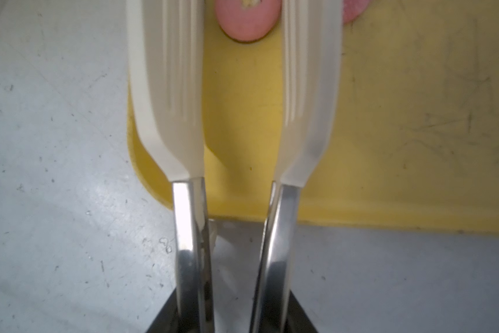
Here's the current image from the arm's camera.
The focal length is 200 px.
How does the arm need to move the fingertips, in the gripper frame, to reach the pink cookie at (246, 21)? Right by 0.005 meters / up by 0.107 meters / forward by 0.048 meters.
